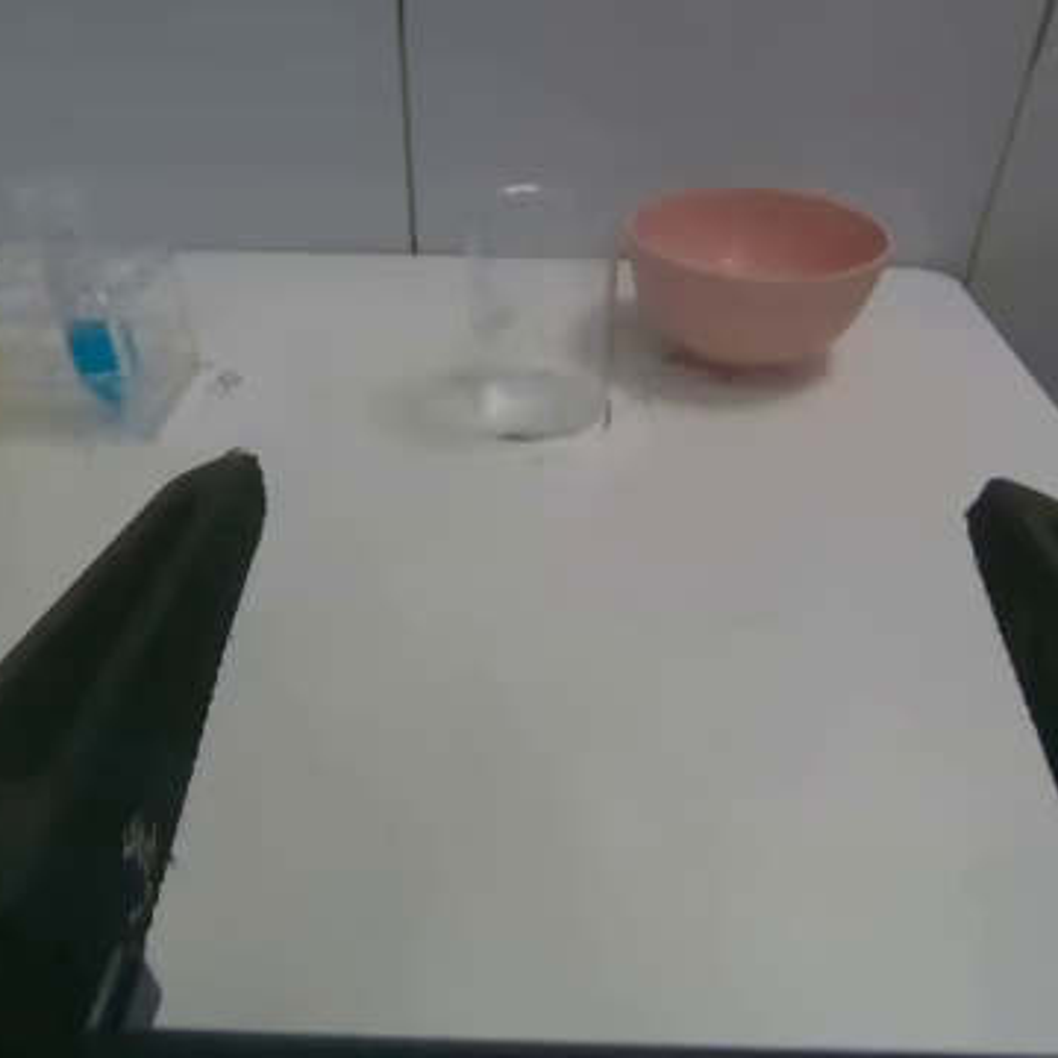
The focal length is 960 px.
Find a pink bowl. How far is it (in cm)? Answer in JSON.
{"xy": [768, 307], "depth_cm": 49.0}
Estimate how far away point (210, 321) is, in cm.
59.9
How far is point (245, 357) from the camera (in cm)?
56.4
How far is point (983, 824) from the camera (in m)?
0.311
